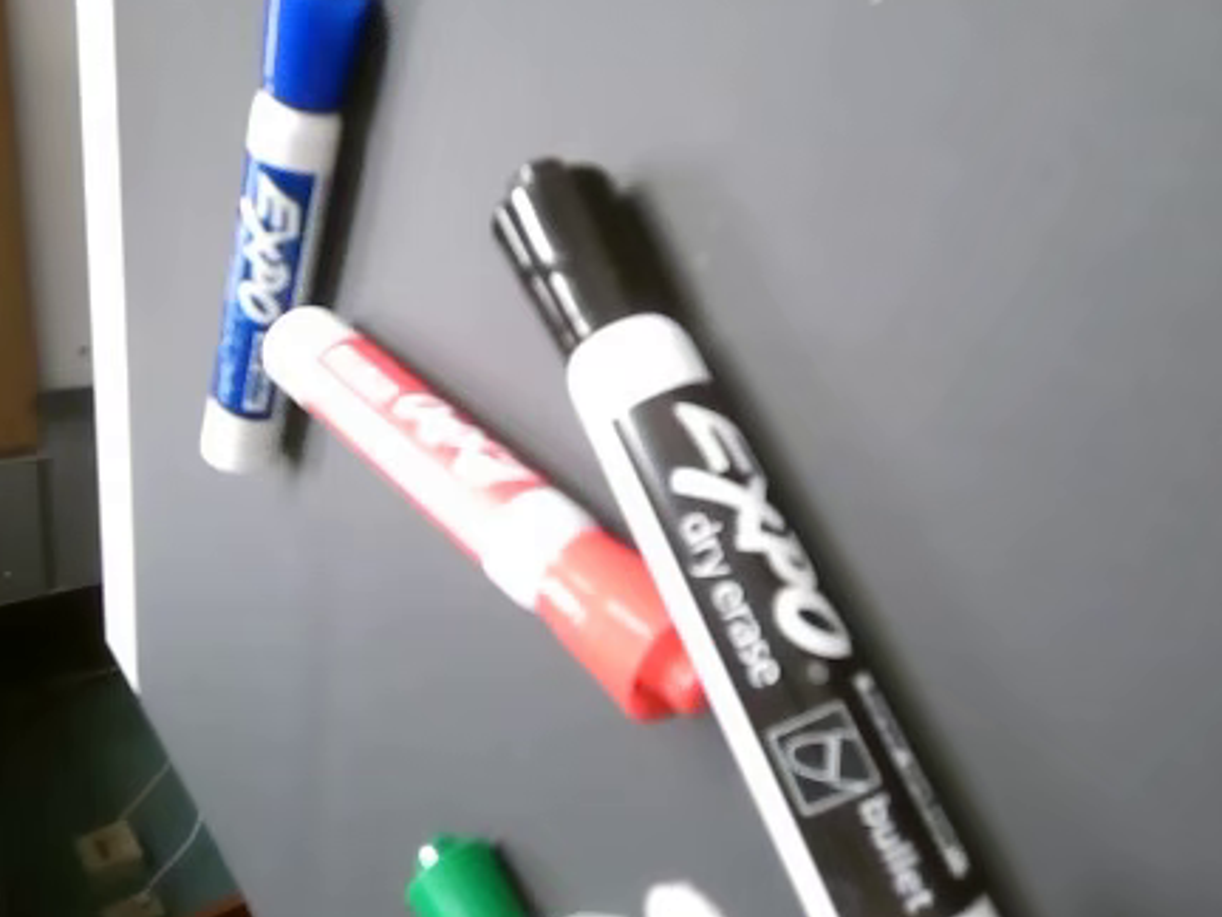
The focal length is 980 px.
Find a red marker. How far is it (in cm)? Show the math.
Position in the image: (485, 508)
Endpoints: (459, 547), (530, 470)
Size in the image = sqrt((530 - 459)^2 + (547 - 470)^2) = 105 px
Real size ≈ 1.6 cm
Distance from the camera = focal length * real size / size in the image = 980 * 1.6 / 105 = 14.9 cm
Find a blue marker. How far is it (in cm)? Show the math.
Position in the image: (275, 247)
Endpoints: (240, 201), (324, 213)
Size in the image = sqrt((324 - 240)^2 + (213 - 201)^2) = 85 px
Real size ≈ 1.7 cm
Distance from the camera = focal length * real size / size in the image = 980 * 1.7 / 85 = 19.6 cm
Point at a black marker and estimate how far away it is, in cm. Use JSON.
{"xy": [751, 615], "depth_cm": 10.5}
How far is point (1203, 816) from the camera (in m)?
0.087
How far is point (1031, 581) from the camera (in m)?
0.097
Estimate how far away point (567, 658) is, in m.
0.163
